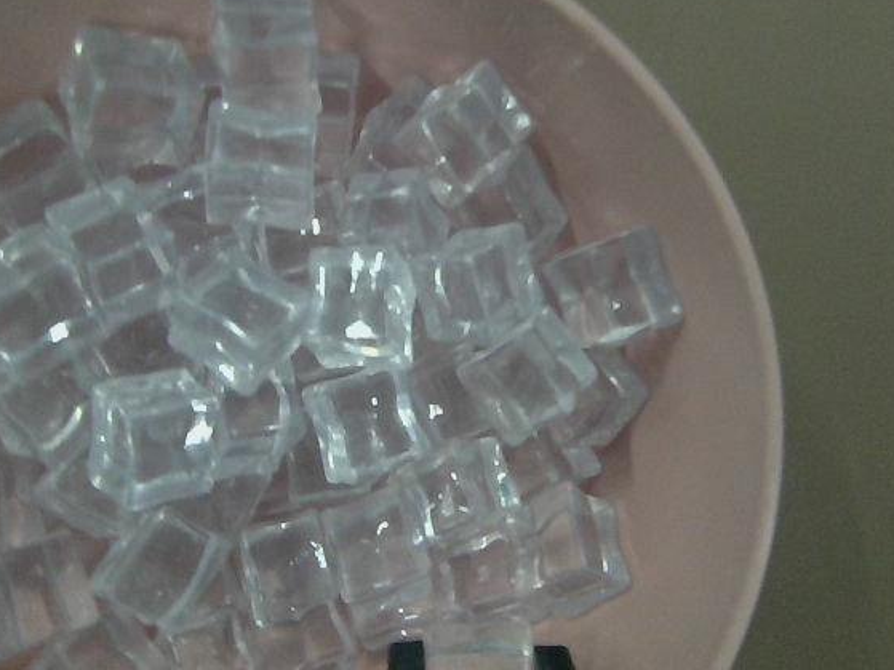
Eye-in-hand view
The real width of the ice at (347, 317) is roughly 25 mm.
